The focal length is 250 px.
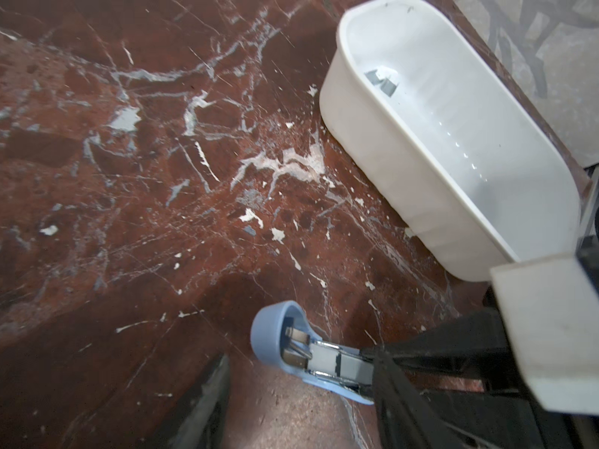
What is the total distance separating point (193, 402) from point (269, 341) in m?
0.040

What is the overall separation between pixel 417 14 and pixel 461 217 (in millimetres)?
194

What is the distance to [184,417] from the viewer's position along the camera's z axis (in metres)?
0.065

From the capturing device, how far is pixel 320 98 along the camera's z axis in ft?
0.735

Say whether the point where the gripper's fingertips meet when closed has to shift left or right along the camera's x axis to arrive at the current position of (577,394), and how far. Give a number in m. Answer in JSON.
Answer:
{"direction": "right", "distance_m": 0.062}

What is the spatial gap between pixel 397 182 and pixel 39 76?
24.9 cm

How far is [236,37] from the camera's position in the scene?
0.746 ft

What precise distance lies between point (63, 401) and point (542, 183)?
15.30 inches

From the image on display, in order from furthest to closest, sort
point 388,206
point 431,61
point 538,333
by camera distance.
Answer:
1. point 431,61
2. point 388,206
3. point 538,333

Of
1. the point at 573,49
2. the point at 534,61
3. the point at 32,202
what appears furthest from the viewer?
the point at 534,61

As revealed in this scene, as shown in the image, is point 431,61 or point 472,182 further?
point 472,182

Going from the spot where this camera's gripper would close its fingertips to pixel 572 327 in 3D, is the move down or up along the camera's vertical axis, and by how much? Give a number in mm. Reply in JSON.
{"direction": "up", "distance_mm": 28}

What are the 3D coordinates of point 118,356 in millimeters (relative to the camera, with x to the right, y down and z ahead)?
(-93, 63, 130)

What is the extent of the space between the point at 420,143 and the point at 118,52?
22.1cm

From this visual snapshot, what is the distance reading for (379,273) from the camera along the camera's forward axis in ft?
0.667

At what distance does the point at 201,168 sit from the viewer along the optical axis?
6.98 inches

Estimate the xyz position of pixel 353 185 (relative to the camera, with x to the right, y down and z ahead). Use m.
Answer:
(0.048, -0.033, 0.223)

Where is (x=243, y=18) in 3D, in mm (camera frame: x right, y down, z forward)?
(-52, -183, 238)

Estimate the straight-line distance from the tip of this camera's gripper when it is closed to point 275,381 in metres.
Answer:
0.070

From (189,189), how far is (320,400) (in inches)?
5.99

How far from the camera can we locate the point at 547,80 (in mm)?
451

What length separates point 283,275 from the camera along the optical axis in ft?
0.572

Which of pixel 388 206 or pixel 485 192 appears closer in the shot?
pixel 388 206

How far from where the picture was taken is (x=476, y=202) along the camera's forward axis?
0.277 meters

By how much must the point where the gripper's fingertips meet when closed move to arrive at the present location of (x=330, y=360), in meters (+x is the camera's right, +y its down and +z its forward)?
(0.018, 0.025, 0.056)

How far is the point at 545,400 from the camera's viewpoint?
2.44 inches
